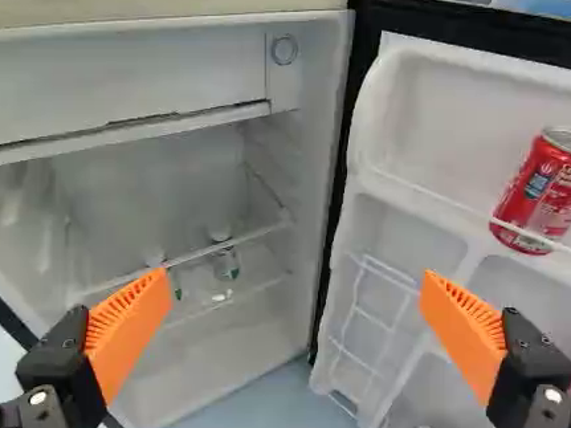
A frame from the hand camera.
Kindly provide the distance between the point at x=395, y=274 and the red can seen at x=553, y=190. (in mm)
221 mm
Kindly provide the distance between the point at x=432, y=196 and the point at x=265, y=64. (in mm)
269 mm
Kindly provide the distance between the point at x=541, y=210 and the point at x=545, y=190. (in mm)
18 mm
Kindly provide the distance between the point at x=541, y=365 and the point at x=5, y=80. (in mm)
437 mm
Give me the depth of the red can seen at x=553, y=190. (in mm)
230 mm
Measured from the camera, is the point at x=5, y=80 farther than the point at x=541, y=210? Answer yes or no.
Yes
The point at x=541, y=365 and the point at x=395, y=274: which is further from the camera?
The point at x=395, y=274
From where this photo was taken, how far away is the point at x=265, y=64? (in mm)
411 mm
